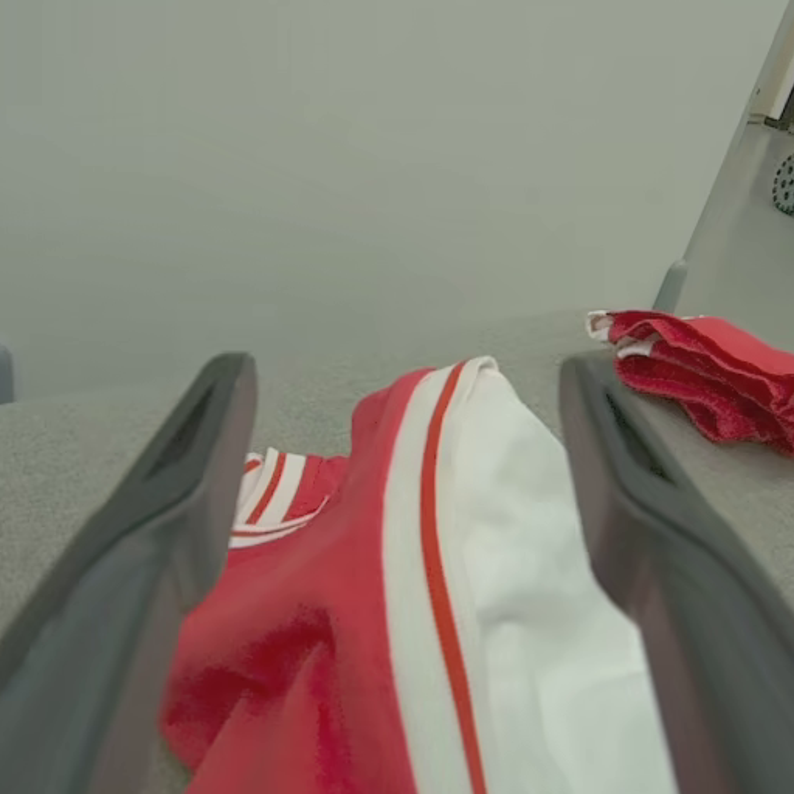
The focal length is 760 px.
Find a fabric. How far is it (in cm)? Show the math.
Position in the image: (752, 391)
Edges: (738, 441), (779, 351)
Apparent size = sqrt((779 - 738)**2 + (441 - 351)**2) = 99 px
Physical size ~ 5.7 cm
Depth = focal length * physical size / apparent size = 760 * 5.7 / 99 = 43.8 cm
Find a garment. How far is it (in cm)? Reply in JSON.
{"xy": [414, 735], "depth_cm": 12.7}
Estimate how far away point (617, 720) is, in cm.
15.9
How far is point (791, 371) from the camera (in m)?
0.41
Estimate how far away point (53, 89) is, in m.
0.55
